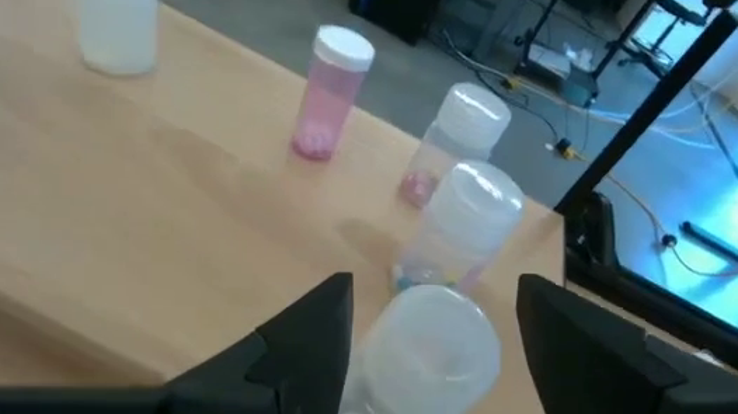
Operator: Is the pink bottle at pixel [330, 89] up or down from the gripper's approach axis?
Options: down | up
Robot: up
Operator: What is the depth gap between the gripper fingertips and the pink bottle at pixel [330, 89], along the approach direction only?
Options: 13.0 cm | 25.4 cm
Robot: 13.0 cm
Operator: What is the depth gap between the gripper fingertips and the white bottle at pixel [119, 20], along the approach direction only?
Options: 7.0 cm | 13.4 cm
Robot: 13.4 cm
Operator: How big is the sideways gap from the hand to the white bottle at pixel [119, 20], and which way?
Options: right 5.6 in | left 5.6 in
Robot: left 5.6 in
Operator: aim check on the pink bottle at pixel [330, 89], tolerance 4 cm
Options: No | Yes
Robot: No
